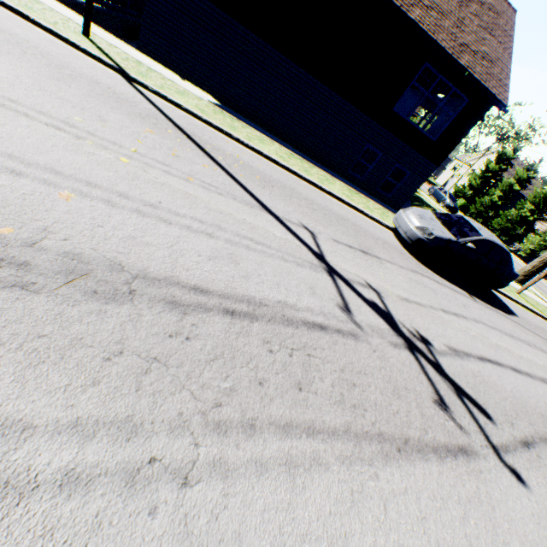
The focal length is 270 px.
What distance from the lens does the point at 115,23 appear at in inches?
535

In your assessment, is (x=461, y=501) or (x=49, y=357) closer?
(x=49, y=357)

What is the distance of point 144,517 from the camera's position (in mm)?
1484

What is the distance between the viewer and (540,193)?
35.0 metres

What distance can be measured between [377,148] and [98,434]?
625 inches

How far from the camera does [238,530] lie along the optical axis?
1.65m

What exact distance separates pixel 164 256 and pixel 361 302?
3157mm

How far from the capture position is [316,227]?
608cm

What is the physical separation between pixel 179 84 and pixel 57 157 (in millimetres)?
7374

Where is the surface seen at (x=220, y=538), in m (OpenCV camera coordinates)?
(-0.31, 1.53, 1.58)

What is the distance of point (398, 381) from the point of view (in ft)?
11.6

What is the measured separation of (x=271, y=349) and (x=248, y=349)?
0.89ft

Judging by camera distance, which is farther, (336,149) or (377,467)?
(336,149)

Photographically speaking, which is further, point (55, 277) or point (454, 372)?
point (454, 372)

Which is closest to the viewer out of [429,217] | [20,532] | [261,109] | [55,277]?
[20,532]

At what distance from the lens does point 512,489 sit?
3188mm

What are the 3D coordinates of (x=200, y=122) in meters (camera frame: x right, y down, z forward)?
(-1.98, -4.10, 7.43)

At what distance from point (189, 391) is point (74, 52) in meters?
8.40

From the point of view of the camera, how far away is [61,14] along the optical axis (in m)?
7.75

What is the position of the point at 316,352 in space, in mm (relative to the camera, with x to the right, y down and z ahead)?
(493, 903, 3123)

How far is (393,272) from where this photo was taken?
21.5 ft

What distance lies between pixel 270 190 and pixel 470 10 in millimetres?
15429

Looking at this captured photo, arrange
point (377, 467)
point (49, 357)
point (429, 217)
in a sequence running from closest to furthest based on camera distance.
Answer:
point (49, 357), point (377, 467), point (429, 217)
